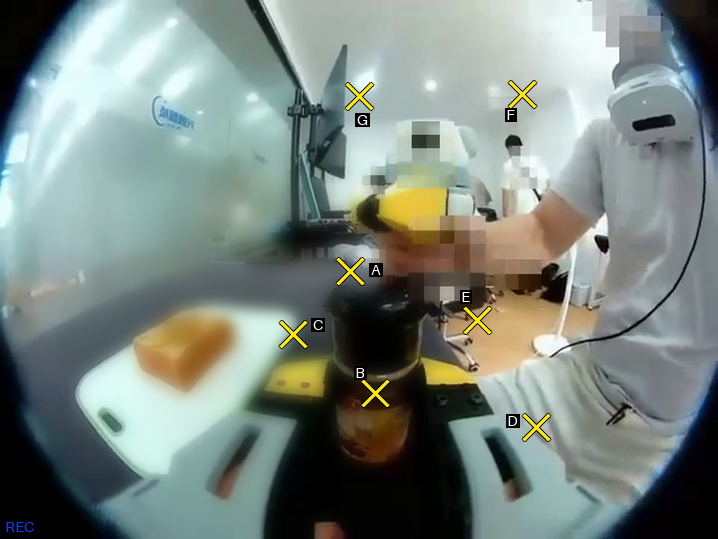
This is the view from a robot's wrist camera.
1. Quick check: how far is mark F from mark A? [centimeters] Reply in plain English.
Roughly 274.9 centimeters in a straight line.
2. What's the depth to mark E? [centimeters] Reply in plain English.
Mark E sits about 180.4 centimeters away.
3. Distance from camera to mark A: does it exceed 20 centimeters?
yes
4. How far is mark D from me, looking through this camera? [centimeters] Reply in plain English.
22.2 centimeters or so.
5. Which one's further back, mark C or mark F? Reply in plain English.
That's mark F.
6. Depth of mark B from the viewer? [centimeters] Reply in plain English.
That's 7.9 centimeters.
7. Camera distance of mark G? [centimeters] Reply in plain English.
Looks like 222.8 centimeters.
